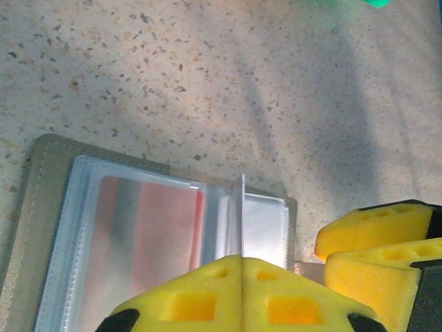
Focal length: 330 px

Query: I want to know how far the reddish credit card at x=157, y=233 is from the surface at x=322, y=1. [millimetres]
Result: 252
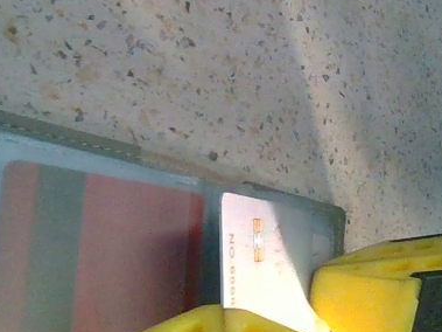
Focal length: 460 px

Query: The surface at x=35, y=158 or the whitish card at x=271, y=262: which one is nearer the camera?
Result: surface at x=35, y=158
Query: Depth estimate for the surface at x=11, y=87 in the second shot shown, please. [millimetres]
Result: 108
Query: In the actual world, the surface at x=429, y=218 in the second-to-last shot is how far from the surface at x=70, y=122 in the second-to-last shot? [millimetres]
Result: 181
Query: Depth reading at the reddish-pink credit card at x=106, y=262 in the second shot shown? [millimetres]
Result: 118
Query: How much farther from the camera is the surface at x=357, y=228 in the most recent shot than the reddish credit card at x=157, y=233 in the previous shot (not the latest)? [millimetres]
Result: 52
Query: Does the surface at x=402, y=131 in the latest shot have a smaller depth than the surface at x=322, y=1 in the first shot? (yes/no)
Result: yes
